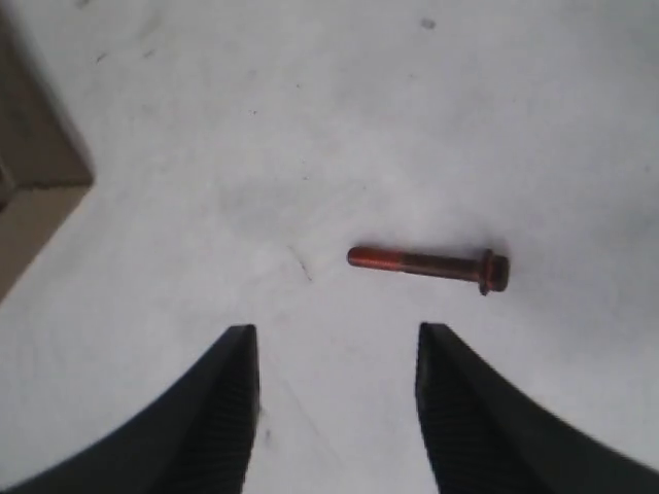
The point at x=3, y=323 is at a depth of 14.1 inches.
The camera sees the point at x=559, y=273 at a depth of 8.3 inches.
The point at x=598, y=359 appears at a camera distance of 8.3 inches.
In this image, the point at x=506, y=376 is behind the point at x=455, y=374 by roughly 5.3 inches.
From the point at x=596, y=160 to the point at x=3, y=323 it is 15.0 inches.
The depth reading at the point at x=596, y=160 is 7.9 inches.
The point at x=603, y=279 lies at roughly 8.1 inches from the camera.
